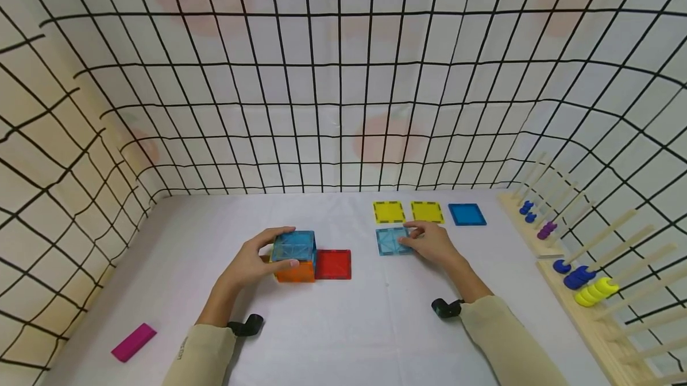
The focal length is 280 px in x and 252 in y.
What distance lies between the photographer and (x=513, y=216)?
2.244ft

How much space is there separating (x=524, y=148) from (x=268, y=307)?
692 mm

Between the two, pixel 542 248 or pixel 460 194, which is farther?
pixel 460 194

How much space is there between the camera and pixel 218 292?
459mm

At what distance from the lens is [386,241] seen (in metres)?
0.639

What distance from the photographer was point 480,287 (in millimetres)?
477

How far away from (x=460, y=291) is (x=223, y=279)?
41.6cm

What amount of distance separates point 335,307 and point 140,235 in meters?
0.490

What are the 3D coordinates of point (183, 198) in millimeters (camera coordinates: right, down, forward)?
(-430, 17, 738)

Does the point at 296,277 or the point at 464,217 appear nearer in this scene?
the point at 296,277

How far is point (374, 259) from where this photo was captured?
60.6 cm

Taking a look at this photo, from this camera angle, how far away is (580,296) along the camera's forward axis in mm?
525

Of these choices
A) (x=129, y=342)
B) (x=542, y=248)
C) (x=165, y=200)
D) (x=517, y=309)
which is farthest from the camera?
(x=165, y=200)

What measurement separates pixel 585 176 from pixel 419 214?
1.142ft

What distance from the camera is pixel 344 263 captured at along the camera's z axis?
0.599m

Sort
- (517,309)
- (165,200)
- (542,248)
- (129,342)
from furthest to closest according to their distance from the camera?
(165,200)
(542,248)
(517,309)
(129,342)

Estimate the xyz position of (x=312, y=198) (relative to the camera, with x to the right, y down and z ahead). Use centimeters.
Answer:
(-8.3, 1.6, 75.0)

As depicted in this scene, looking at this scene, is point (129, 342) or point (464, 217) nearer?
point (129, 342)

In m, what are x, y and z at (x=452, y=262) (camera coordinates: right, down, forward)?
(0.199, 0.143, 0.511)

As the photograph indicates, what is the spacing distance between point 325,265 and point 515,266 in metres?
0.408

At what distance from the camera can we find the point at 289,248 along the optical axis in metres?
0.540

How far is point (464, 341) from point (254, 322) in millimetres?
365

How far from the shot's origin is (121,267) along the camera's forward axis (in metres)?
0.579
